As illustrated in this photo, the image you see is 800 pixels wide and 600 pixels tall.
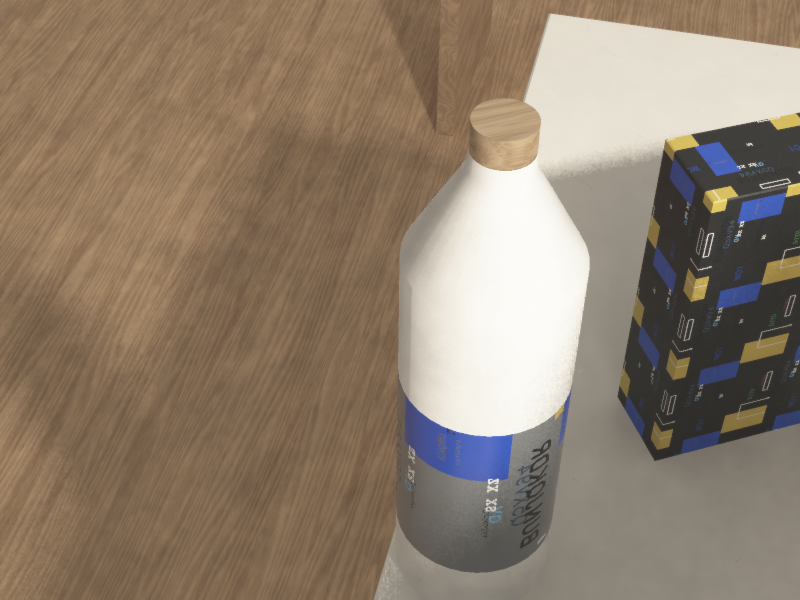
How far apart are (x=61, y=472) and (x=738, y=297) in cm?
144.4

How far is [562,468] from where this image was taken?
2.732ft

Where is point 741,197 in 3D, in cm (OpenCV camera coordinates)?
(17.5, -5.3, 69.3)

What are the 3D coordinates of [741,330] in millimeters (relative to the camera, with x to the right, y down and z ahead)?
(195, 17, 772)

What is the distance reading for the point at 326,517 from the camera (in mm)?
1942

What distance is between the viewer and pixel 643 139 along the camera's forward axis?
1.067 meters

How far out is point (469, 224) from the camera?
587mm

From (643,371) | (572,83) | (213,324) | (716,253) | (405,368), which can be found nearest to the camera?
(405,368)

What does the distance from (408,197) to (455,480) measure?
1791mm

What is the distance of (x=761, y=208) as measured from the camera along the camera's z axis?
704 mm

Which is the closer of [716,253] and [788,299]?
[716,253]

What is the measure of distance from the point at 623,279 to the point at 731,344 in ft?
0.600

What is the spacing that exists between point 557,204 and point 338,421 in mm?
1495

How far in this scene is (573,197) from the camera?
1.016m

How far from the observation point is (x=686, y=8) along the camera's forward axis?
2902 mm

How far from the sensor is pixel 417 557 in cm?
74.5

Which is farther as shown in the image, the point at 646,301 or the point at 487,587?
the point at 646,301
